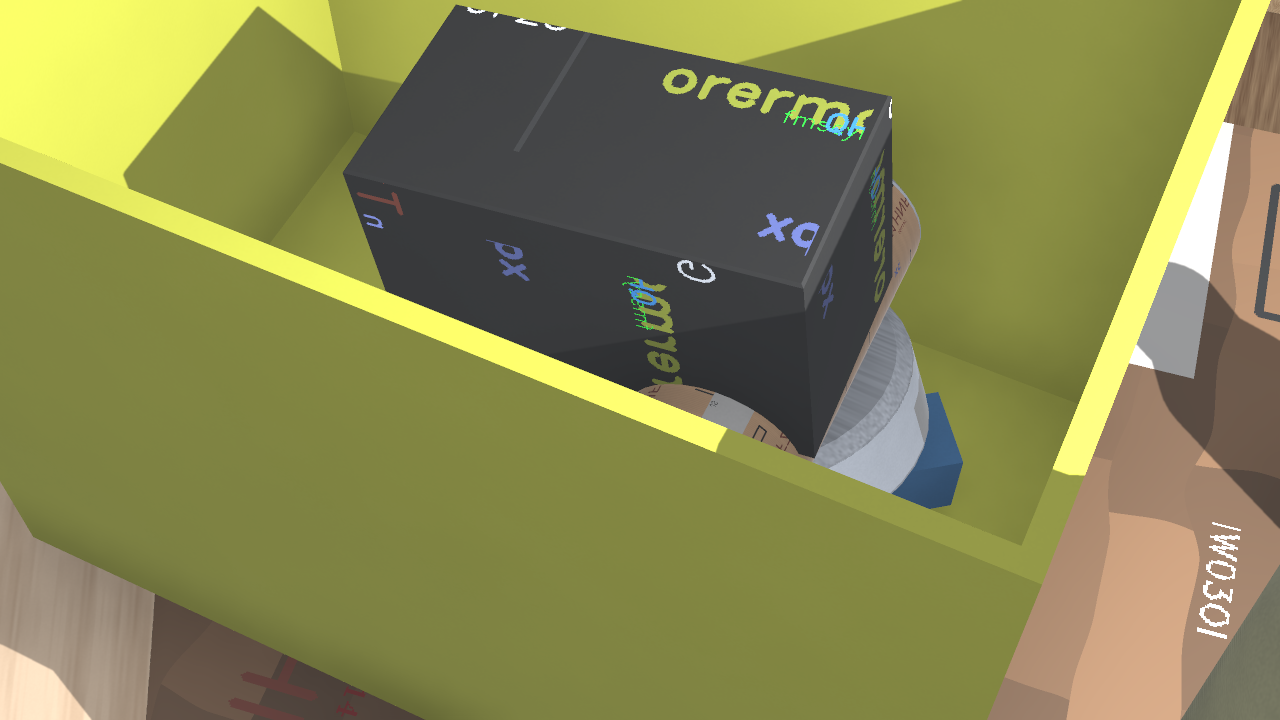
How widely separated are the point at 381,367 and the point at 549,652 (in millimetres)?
113

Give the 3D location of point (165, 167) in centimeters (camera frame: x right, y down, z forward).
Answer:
(-14.9, -6.1, 55.5)

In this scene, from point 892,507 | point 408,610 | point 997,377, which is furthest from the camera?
point 997,377

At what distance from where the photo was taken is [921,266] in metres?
0.58

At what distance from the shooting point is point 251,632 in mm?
548

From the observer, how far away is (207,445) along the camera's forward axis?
0.45 meters

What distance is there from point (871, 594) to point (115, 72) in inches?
11.28

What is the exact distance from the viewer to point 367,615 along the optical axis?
0.49 m

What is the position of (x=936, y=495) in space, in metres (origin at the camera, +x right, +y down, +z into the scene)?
(0.096, 0.044, 0.569)

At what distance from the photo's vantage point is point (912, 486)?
56.1 centimetres

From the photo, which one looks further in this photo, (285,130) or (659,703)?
(285,130)

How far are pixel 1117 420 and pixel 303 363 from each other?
319 mm

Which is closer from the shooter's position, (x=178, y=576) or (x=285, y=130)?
(x=178, y=576)

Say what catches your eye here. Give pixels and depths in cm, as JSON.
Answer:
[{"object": "box", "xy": [637, 211], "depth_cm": 43.5}]

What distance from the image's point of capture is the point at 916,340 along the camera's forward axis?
612 mm

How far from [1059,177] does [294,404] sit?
0.794ft

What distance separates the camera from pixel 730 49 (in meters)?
0.54

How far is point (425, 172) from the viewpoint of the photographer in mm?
451
